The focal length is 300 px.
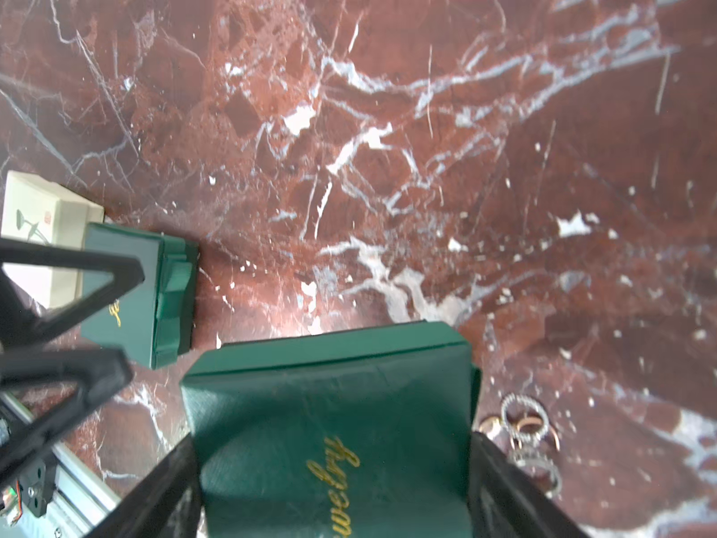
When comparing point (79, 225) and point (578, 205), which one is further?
point (79, 225)

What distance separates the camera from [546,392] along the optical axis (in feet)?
0.503

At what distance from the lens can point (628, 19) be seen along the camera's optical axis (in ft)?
0.455

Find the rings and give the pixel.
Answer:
(527, 433)

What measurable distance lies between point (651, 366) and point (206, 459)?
0.584 feet

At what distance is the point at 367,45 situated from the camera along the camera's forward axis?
0.571 ft

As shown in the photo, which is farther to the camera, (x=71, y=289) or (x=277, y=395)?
(x=71, y=289)

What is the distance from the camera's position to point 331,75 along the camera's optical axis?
182 mm

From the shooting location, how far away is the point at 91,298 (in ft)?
0.528

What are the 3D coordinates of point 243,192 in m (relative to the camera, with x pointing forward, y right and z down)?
(0.206, -0.081, -0.050)

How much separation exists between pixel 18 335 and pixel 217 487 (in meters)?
0.169

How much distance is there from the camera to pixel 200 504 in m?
0.062

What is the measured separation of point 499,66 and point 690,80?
0.232ft

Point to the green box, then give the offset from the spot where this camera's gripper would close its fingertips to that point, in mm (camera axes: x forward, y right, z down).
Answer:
[332, 418], offset (-9, 0, -12)

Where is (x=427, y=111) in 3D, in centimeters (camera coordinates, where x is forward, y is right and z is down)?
(16.5, 3.6, -7.8)

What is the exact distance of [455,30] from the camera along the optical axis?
160mm

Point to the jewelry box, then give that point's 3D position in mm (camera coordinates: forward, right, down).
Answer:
[332, 372], at (85, -8, 27)

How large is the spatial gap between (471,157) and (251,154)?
13.9cm

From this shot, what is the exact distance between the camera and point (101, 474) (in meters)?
0.273

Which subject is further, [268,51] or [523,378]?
[268,51]
